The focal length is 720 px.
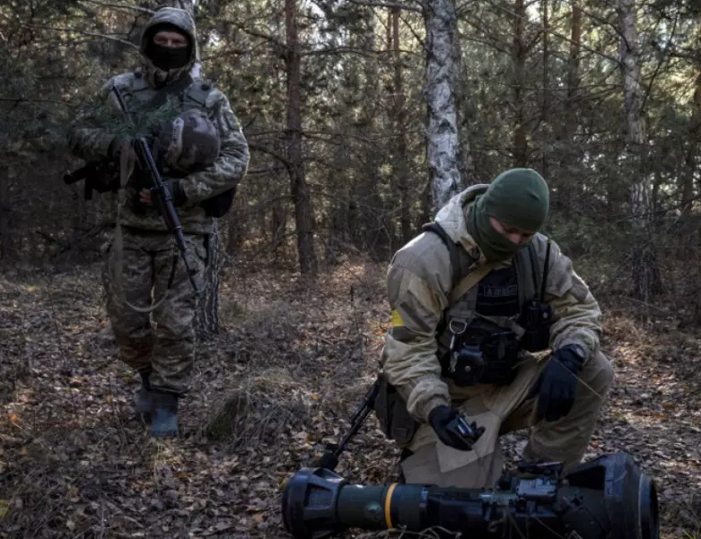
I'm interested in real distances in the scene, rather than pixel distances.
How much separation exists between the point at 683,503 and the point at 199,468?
2415mm

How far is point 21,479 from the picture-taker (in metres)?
3.46

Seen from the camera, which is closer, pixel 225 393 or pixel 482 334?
pixel 482 334

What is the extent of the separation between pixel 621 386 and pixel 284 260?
24.7 feet

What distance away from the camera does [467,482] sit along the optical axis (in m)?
3.16

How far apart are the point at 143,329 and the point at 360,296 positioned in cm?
532

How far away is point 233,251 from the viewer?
12542 millimetres

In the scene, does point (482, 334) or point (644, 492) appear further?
point (482, 334)

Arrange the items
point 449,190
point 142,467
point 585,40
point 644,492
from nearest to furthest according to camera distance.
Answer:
point 644,492, point 142,467, point 449,190, point 585,40

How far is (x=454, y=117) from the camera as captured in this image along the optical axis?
604cm

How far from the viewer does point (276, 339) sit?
6.63m

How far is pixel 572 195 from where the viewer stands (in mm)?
9349

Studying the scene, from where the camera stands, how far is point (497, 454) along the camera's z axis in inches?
131

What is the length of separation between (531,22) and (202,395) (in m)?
8.87

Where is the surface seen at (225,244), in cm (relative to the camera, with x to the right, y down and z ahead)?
(-218, -44, 1264)

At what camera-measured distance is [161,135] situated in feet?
13.7

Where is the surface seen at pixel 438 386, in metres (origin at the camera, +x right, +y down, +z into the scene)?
(0.38, 0.50, 3.11)

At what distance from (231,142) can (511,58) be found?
883cm

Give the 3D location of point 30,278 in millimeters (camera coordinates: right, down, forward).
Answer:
(-4753, 133, 10738)

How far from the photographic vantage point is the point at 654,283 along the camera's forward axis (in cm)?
817

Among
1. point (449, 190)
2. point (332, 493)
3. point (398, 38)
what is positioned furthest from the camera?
point (398, 38)

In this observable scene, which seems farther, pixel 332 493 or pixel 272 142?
pixel 272 142

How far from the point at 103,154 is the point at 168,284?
0.84m
